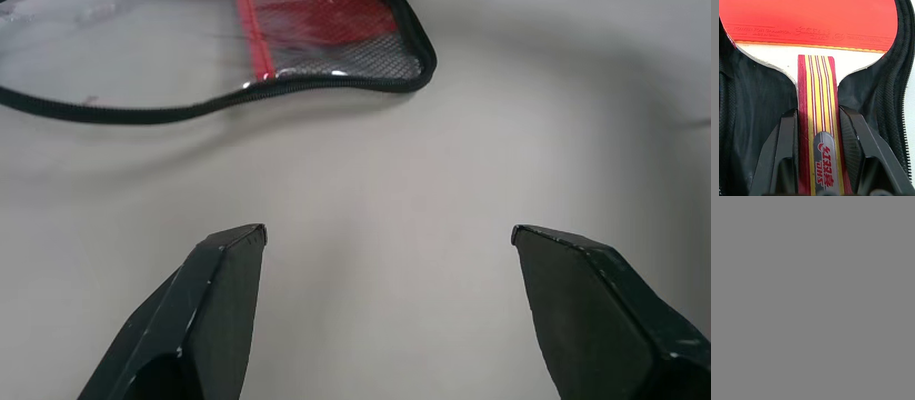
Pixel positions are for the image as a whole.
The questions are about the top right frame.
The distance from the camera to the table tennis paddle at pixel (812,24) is 11.7 cm.
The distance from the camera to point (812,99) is 9.1 cm.
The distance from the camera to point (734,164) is 9.2 cm.
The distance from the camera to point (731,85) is 10.9 cm.
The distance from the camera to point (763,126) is 10.4 cm.
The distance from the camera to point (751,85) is 11.4 cm.
